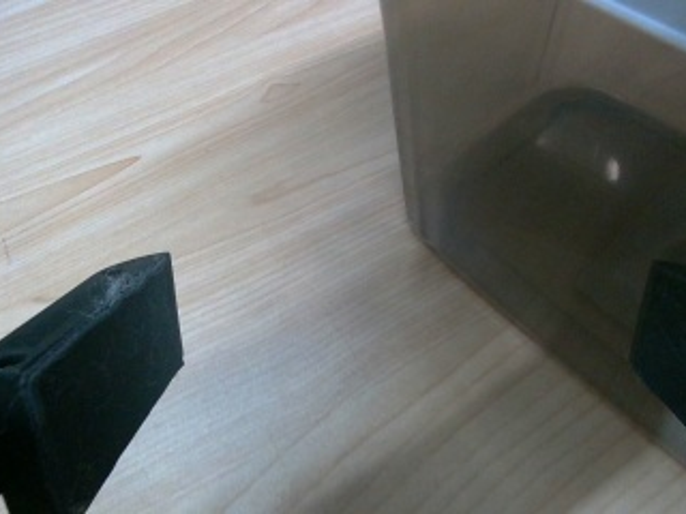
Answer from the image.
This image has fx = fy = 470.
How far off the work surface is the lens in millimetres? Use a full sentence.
The lens's height over the work surface is 153 millimetres.

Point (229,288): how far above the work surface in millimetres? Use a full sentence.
Measured up from the work surface, point (229,288) is at 0 millimetres.

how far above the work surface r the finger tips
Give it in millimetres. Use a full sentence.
The tool tip's height over the work surface is 52 millimetres.

